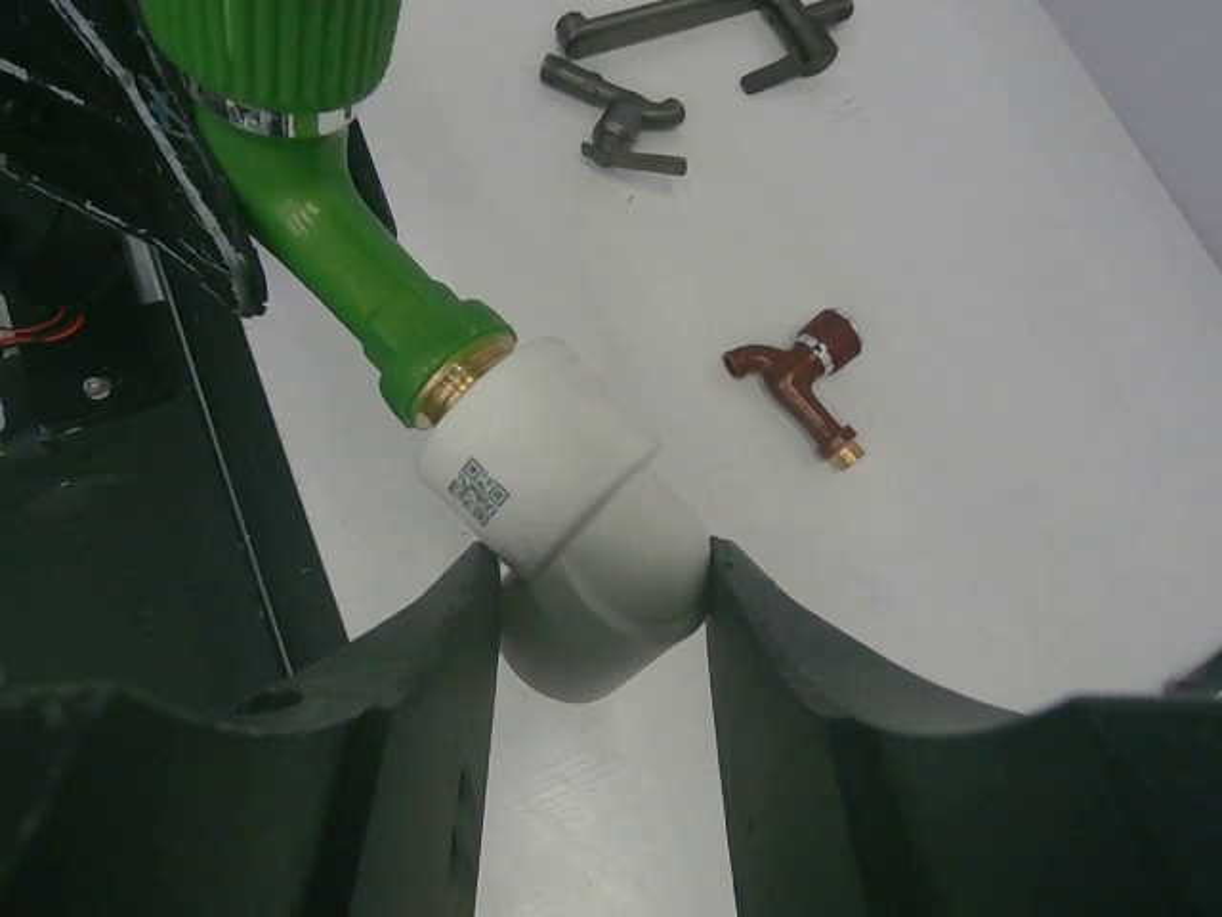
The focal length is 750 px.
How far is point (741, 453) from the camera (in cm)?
48.1
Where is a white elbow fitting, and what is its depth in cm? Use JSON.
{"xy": [541, 457], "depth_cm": 12.4}
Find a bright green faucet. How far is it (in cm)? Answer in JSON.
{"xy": [277, 71], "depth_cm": 11.3}
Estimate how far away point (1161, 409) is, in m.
0.537
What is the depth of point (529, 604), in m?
0.134
